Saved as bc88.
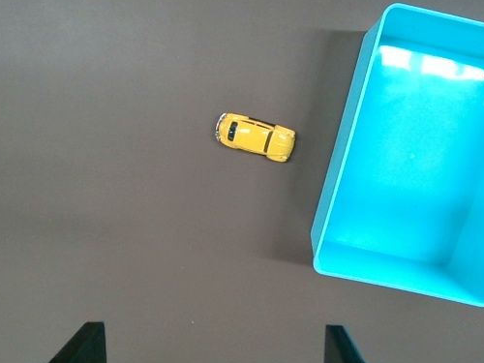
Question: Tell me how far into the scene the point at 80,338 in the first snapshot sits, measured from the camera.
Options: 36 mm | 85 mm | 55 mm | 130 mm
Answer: 130 mm

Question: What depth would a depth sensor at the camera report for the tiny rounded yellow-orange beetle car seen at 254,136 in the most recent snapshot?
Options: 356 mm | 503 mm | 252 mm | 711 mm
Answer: 503 mm

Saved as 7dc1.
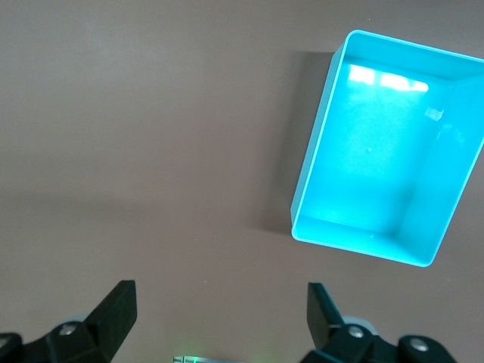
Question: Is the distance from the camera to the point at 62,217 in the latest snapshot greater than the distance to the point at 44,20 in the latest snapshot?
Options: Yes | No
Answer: Yes

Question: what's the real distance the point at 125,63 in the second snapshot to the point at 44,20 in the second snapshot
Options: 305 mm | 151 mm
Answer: 151 mm

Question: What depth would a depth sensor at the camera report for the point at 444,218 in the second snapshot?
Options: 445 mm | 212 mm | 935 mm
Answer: 445 mm

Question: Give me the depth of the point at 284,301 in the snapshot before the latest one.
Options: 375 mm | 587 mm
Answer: 587 mm

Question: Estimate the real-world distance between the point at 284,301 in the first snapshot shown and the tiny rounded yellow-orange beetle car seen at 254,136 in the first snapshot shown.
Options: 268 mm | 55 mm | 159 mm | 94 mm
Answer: 268 mm

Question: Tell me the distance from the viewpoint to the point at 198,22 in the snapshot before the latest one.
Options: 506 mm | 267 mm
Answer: 506 mm

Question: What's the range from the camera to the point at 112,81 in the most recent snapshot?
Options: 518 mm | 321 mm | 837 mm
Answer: 518 mm

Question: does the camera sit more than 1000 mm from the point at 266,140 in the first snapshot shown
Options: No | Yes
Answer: No

